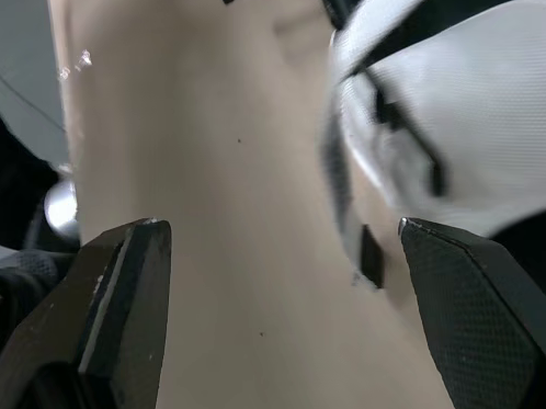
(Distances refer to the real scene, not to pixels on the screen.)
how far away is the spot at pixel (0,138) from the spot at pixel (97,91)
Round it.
Approximately 69 centimetres
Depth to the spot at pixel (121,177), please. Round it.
Approximately 23 centimetres
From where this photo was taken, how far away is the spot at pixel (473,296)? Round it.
Approximately 7 centimetres
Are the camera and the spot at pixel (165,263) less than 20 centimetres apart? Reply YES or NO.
YES
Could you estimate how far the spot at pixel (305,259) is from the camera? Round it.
Approximately 19 centimetres
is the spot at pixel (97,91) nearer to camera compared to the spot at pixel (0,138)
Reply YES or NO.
YES
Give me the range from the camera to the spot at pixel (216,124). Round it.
Approximately 23 centimetres
